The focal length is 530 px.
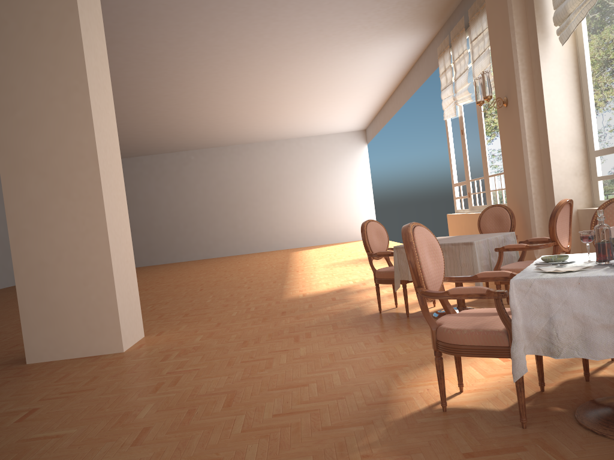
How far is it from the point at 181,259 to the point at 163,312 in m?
12.6

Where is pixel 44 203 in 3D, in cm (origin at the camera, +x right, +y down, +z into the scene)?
(-238, -30, 482)

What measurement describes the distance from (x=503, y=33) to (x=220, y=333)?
4.07 m

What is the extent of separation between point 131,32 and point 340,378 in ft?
21.2

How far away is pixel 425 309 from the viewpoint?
2589 millimetres

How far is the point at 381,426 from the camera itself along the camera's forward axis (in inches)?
98.7

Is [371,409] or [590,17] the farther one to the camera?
[590,17]

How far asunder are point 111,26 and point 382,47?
15.8 feet

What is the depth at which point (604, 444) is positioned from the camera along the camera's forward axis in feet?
6.80

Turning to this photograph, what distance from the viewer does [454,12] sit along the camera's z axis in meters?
8.40

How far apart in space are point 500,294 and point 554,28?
369 cm

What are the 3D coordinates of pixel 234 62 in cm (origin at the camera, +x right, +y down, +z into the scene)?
(-132, -317, 968)

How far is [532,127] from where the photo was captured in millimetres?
5106

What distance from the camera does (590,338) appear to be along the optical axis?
1.97 m

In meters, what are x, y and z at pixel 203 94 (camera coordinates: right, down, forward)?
(-2.27, -3.12, 11.66)

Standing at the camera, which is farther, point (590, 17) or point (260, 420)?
point (590, 17)

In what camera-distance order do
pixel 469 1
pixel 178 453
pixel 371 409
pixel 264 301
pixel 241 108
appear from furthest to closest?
pixel 241 108 > pixel 469 1 > pixel 264 301 > pixel 371 409 > pixel 178 453

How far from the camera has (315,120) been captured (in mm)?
16410

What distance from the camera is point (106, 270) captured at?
191 inches

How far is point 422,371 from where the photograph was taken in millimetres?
3264

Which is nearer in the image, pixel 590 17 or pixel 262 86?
pixel 590 17

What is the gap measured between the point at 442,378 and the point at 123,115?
39.2ft

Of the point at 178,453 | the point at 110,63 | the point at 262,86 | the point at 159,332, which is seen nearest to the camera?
the point at 178,453
